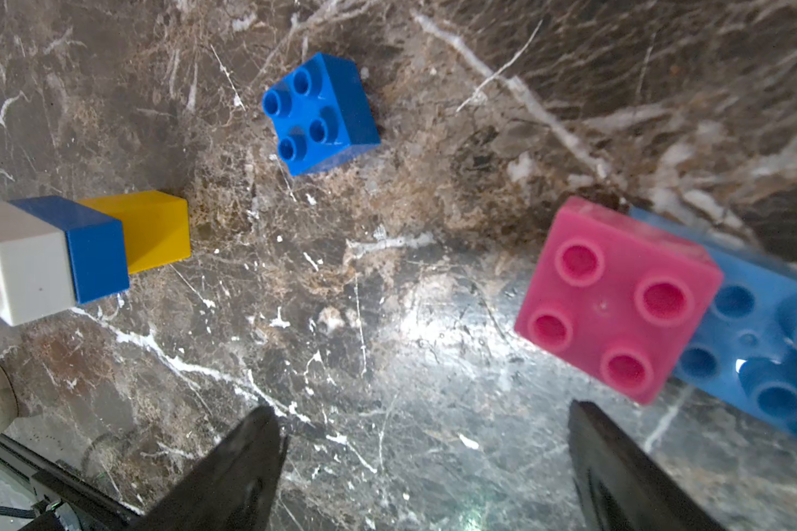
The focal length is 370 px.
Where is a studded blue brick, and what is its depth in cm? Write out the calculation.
Position in the image: (315, 106)
Edge pixels: (274, 127), (366, 97)
Span in the image = sqrt((366 - 274)^2 + (127 - 97)^2) = 97 px
True span ≈ 3.6 cm
Distance = focal length * true span / span in the image = 370 * 3.6 / 97 = 13.7 cm
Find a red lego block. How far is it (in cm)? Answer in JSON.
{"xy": [623, 289], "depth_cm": 7.6}
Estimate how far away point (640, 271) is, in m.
0.07
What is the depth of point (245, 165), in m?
0.18
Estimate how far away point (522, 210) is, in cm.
12.2
